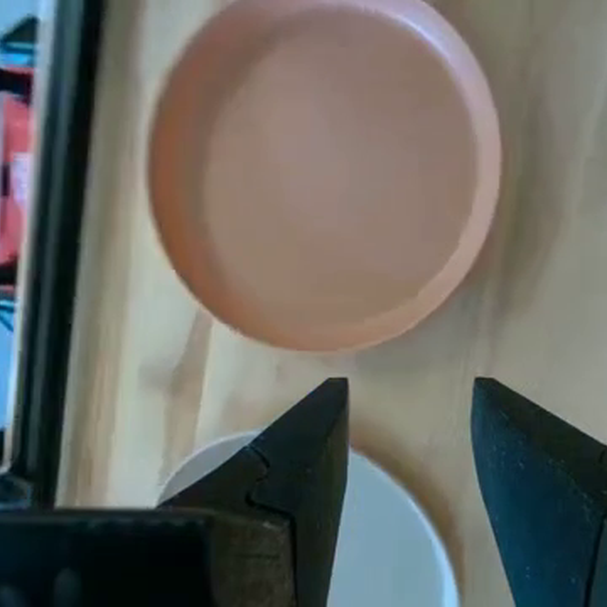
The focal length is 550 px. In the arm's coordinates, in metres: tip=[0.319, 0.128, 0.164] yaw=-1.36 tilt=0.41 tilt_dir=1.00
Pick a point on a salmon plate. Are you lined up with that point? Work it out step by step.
Salmon plate: pixel (322, 169)
Going straight down, the gripper lands at: (490, 324)
Error right in the picture: about -0.087 m
Error up in the picture: about 0.080 m
Picture right, in the arm's axes = (cos(yaw), sin(yaw)) = (cos(-1.36), sin(-1.36)) = (0.209, -0.978)
Picture up, in the arm's axes = (-sin(yaw), cos(yaw)) = (0.978, 0.209)
Move = error right * picture right + error up * picture up = -0.087 * (0.209, -0.978) + 0.080 * (0.978, 0.209) = (0.060, 0.102) m
Target = tip + move = (0.319, 0.128) + (0.060, 0.102) = (0.379, 0.230) m
Length of the move = sqrt(0.060^2 + 0.102^2) = 0.118 m
Lined up (within 0.02 m)? 0.118 >= 0.02, so no
